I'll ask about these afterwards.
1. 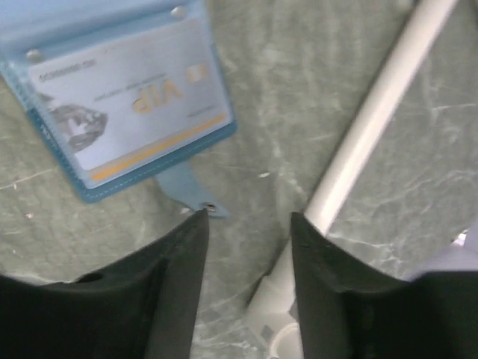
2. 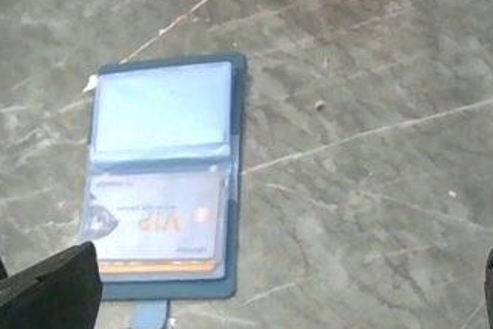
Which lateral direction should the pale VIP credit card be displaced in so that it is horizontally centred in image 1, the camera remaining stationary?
right

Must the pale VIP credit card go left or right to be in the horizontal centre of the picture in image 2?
right

